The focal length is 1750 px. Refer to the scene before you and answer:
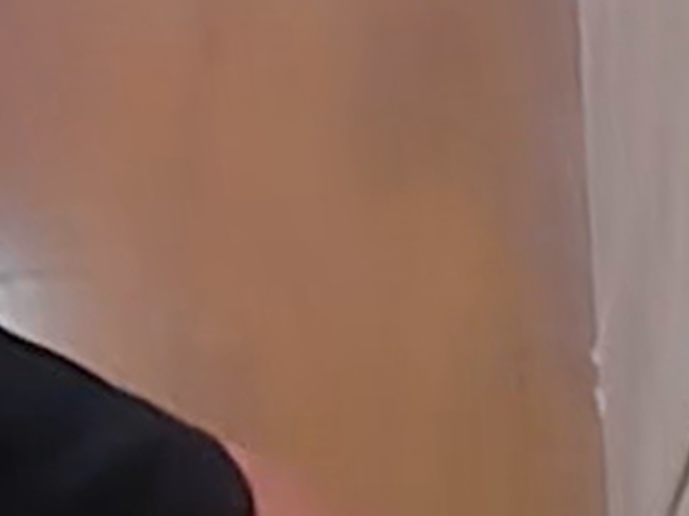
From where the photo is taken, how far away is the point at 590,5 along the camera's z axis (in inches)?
50.11

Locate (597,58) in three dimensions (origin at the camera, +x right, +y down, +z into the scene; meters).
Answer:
(0.184, -0.146, 1.268)

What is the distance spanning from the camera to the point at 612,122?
125.6 cm

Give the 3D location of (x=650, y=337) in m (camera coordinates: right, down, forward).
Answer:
(0.202, 0.053, 1.144)

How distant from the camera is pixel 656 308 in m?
1.168

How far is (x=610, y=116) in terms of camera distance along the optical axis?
1.255m

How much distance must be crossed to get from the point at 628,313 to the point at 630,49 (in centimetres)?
19.6

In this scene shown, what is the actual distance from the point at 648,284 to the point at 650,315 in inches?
1.39

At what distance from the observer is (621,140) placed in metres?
1.245

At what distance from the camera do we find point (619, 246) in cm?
123.2

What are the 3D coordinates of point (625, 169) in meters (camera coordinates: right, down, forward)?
(0.201, -0.063, 1.238)

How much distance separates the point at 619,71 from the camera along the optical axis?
49.40 inches

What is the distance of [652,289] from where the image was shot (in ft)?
3.907

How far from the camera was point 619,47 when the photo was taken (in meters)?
1.255
